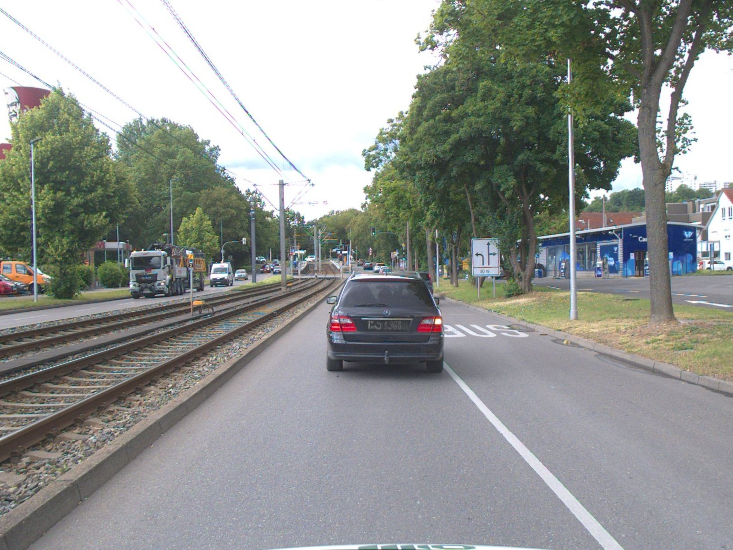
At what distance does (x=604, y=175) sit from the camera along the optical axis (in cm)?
3070

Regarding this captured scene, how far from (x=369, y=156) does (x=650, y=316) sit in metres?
49.9

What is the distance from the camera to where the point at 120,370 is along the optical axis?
11648mm

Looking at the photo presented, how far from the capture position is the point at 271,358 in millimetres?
12851

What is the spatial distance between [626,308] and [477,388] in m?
12.0

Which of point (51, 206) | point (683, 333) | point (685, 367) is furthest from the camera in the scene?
point (51, 206)

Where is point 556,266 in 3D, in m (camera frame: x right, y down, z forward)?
(19.38, -0.87, 75.20)

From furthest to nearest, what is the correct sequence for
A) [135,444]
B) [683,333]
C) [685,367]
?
[683,333] > [685,367] > [135,444]

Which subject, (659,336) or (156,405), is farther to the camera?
(659,336)

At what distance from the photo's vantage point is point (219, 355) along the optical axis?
12.6 meters

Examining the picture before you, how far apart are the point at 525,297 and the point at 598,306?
8080 millimetres

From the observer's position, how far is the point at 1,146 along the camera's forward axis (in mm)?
53862

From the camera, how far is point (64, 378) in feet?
34.0

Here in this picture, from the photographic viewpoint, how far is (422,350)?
1022 cm

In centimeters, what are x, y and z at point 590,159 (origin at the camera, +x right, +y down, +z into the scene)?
(1032, -507, 3383)

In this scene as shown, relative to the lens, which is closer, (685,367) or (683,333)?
(685,367)

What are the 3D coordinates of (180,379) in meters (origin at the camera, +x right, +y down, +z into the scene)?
(-2.49, 1.33, 9.98)

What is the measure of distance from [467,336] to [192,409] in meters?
10.8

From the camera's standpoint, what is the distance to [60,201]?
136 feet

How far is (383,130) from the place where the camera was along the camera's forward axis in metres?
67.7

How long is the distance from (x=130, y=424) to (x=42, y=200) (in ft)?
124

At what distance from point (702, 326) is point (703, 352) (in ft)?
8.91

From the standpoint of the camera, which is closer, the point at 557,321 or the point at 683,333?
the point at 683,333
